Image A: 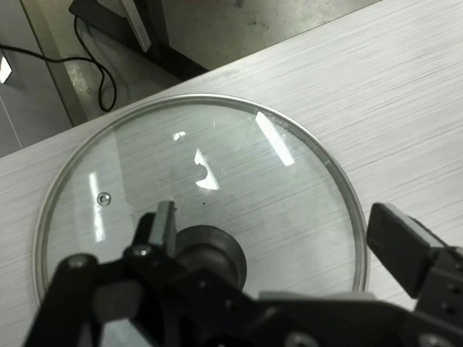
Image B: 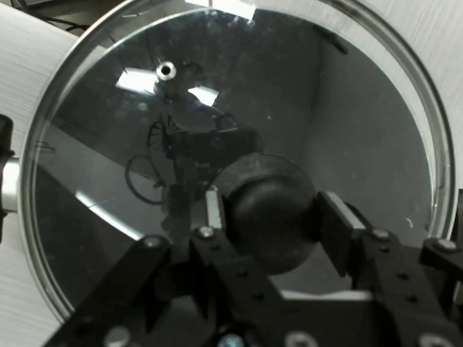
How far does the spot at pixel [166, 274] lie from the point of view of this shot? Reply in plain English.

It's roughly 11.1 centimeters from the lens.

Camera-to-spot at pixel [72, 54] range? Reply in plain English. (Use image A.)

115.6 centimeters, roughly.

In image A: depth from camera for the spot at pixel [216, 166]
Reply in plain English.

Approximately 27.9 centimeters.

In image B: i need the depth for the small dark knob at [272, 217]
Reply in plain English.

Roughly 15.9 centimeters from the viewpoint.

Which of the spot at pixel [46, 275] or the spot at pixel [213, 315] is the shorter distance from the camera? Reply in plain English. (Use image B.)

The spot at pixel [213, 315] sits closer.

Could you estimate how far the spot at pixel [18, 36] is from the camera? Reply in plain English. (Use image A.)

Maybe 87.2 centimeters.

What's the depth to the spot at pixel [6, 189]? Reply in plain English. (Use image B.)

About 19.4 centimeters.

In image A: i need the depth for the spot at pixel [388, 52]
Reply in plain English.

Close to 28.8 centimeters.

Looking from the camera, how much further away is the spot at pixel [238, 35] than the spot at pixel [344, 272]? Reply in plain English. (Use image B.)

by 6.4 centimeters

